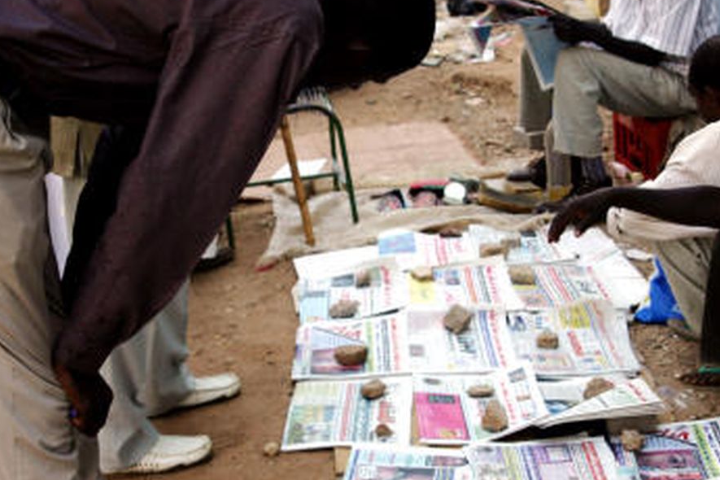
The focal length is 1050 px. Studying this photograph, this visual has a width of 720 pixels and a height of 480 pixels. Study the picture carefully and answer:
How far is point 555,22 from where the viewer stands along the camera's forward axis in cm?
414

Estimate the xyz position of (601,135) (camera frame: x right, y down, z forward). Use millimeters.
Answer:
(996, -432, 4272)

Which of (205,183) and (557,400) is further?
(557,400)

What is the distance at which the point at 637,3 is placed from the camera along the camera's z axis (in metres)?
4.26

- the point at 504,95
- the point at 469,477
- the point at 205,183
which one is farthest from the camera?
the point at 504,95

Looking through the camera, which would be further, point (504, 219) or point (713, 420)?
point (504, 219)

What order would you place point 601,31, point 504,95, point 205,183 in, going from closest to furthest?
point 205,183
point 601,31
point 504,95

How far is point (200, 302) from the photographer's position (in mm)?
3999

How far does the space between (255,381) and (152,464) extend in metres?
0.56

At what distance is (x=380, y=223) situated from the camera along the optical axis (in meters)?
4.35

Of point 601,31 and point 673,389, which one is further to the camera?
point 601,31

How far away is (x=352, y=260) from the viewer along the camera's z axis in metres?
4.03

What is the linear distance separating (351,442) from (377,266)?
3.70 ft

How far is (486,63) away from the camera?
717 centimetres

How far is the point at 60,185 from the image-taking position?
291cm

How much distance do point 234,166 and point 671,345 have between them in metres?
2.13

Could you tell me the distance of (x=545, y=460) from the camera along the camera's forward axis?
104 inches

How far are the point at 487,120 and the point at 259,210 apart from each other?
1.74 m

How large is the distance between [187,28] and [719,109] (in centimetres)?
218

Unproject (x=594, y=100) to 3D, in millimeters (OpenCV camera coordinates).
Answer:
(934, -558, 4134)

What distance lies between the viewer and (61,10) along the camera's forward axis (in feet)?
5.34

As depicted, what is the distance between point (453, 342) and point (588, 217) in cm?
73

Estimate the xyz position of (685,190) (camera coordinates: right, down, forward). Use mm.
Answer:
(897, -135, 2834)
